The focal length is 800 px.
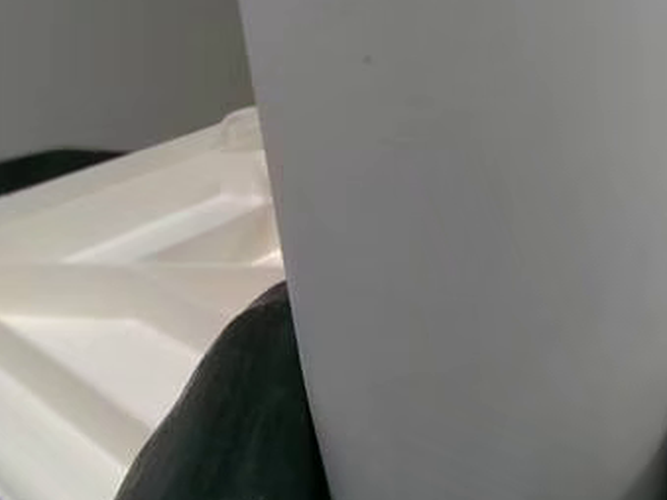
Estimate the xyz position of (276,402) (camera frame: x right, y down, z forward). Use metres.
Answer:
(-0.005, 0.012, 0.066)

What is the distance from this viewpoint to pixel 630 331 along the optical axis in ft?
0.193

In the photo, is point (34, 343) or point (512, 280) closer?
point (512, 280)

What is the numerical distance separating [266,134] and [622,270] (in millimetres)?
29

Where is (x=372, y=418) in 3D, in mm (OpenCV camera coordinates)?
(3, 13, 63)

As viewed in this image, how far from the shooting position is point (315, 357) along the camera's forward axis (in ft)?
0.215

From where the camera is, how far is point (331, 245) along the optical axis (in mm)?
61

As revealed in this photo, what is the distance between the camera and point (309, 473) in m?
0.066

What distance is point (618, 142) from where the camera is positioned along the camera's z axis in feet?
0.179

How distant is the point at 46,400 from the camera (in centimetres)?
30.6

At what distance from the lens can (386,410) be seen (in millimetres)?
62

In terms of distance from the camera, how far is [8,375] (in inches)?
12.72

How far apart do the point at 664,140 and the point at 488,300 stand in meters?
0.017

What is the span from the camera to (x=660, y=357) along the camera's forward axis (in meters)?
0.061

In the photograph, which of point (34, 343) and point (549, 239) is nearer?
point (549, 239)

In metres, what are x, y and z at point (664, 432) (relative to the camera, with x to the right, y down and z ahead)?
(0.028, 0.015, 0.065)

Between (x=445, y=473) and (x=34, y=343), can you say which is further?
(x=34, y=343)
